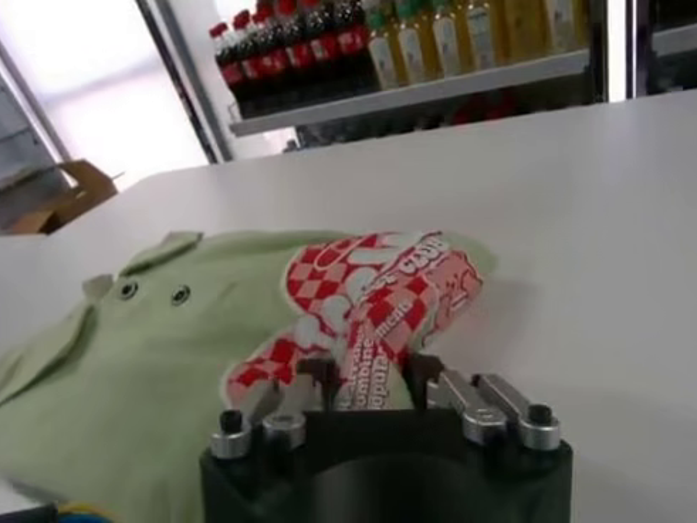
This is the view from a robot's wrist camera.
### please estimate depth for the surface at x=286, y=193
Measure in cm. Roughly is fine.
50 centimeters

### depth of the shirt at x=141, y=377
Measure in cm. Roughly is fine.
27 centimeters

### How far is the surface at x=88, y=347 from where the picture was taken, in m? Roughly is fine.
0.33 meters

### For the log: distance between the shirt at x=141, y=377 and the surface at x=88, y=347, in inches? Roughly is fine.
3 inches

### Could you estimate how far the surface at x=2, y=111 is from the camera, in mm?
2658 millimeters

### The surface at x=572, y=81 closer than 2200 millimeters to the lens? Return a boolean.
True

